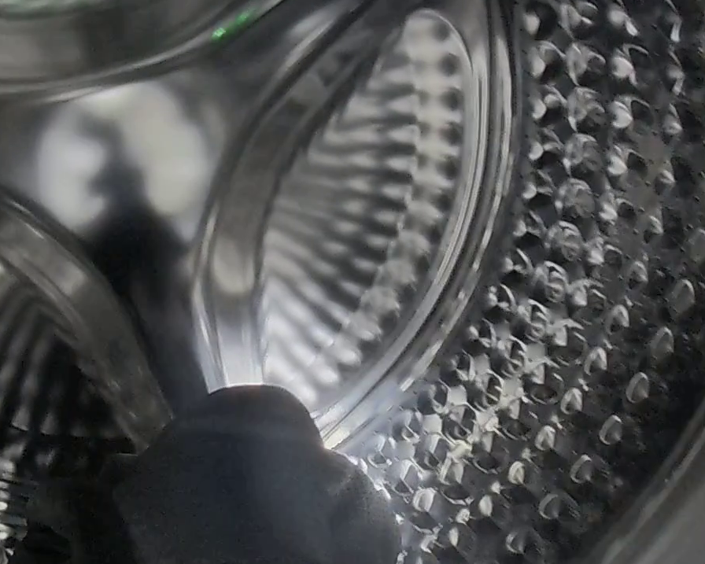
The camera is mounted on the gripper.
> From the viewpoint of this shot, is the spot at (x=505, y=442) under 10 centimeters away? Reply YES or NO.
NO
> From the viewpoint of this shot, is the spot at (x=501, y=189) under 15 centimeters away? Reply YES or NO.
NO
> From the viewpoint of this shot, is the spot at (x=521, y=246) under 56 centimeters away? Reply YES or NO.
YES
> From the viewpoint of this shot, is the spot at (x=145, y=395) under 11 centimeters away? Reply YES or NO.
NO
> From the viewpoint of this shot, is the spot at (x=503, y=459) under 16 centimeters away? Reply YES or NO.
NO
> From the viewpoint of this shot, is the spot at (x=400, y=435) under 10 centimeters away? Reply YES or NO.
NO
